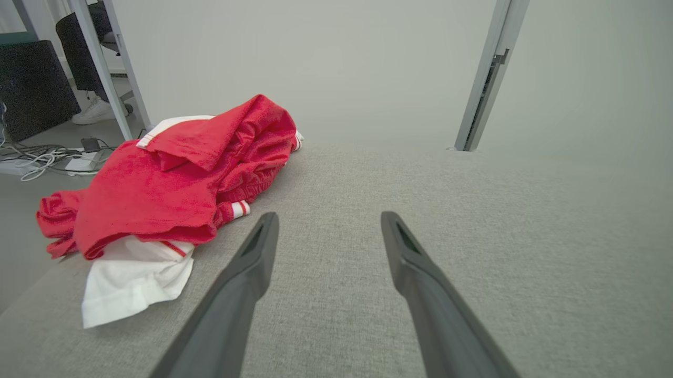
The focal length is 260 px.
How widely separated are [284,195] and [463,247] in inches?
7.43

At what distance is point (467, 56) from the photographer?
0.625 m

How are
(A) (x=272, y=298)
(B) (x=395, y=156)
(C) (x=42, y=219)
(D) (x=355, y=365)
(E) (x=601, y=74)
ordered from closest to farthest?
(D) (x=355, y=365)
(A) (x=272, y=298)
(C) (x=42, y=219)
(B) (x=395, y=156)
(E) (x=601, y=74)

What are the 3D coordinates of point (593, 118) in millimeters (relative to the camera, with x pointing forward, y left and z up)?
(657, -687, 167)

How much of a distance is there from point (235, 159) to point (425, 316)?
23.1 cm

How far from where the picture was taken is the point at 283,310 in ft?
0.589

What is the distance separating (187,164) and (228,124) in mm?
57

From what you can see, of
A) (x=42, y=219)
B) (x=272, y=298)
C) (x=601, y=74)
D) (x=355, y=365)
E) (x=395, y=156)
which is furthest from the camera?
(x=601, y=74)

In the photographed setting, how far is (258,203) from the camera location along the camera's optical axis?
0.284 metres

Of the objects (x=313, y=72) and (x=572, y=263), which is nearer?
(x=572, y=263)

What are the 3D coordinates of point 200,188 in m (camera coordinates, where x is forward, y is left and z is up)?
(0.229, 0.117, -0.006)

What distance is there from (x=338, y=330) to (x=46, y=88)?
78.43 inches

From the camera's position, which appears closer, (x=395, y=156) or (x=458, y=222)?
(x=458, y=222)

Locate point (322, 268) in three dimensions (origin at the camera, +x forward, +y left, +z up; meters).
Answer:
(0.209, 0.009, -0.070)

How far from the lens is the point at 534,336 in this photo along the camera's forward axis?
16.4 centimetres

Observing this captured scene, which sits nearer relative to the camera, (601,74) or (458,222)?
(458,222)

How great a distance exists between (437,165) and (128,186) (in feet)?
1.193

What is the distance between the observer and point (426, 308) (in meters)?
0.066

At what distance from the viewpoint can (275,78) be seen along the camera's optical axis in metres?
0.713

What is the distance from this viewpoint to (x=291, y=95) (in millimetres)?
733

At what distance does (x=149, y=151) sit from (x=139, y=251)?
0.117 metres

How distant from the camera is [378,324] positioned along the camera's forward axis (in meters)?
0.172

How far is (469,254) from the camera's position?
0.728ft
